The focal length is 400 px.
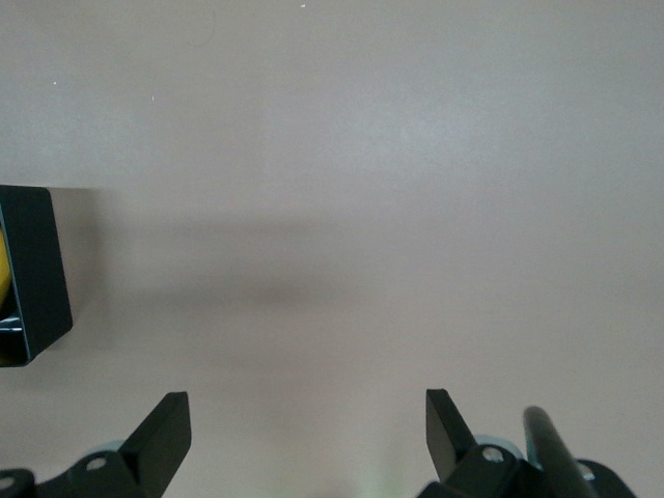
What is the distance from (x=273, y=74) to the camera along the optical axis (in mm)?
550

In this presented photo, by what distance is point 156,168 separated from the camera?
57.9 centimetres

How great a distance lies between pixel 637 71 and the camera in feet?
1.767

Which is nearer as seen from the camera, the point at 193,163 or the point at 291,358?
the point at 193,163

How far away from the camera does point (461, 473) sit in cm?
10.3

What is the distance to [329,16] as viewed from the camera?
0.534 meters

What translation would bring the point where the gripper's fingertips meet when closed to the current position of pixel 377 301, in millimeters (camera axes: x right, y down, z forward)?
(75, 17, 448)

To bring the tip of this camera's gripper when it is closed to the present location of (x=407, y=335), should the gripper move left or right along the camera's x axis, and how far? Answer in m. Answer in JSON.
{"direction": "right", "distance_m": 0.123}

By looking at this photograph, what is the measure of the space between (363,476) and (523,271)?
43.0 centimetres

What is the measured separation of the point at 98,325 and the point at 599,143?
2.610 ft

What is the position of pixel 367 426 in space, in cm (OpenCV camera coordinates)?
(5.4, 28.9, 65.6)

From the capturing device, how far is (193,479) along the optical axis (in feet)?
2.247

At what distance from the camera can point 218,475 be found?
0.682 m

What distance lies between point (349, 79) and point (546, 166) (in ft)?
0.997

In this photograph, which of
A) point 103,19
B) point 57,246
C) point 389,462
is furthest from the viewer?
point 389,462

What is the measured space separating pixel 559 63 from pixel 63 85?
68.6 cm

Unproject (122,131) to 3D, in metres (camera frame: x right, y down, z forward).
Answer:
(-0.302, -0.171, 0.569)

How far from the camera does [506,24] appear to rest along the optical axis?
0.531 meters

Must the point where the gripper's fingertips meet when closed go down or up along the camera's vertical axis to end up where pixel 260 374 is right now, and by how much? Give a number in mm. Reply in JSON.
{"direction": "down", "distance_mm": 138}

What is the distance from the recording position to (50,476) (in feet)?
2.254

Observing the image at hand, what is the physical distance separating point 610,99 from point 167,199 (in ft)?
2.099

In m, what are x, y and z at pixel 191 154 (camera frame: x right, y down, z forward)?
(-0.205, -0.138, 0.574)

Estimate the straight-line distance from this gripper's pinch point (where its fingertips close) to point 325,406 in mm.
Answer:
523

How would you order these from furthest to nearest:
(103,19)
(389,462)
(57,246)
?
(389,462)
(57,246)
(103,19)

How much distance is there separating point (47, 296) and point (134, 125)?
0.883 ft

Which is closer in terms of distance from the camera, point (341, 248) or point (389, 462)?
point (341, 248)

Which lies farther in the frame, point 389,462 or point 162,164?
point 389,462
